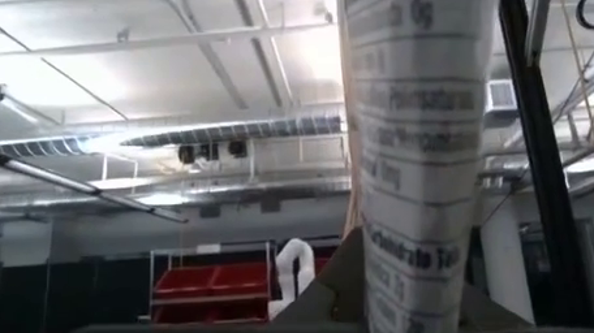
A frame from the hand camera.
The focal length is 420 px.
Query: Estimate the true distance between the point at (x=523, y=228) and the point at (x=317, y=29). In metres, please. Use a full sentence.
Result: Taking depth into account, the point at (x=523, y=228) and the point at (x=317, y=29) are 3.919 m apart.
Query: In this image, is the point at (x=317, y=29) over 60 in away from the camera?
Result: yes
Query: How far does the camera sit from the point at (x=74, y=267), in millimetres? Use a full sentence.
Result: The point at (x=74, y=267) has a depth from the camera of 5174 mm.
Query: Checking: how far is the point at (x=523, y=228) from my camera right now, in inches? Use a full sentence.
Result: In this image, the depth of the point at (x=523, y=228) is roughly 206.2 in.
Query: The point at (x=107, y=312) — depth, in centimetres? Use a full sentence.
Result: The point at (x=107, y=312) appears at a camera distance of 464.8 cm.
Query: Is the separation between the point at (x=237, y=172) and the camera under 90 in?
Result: no
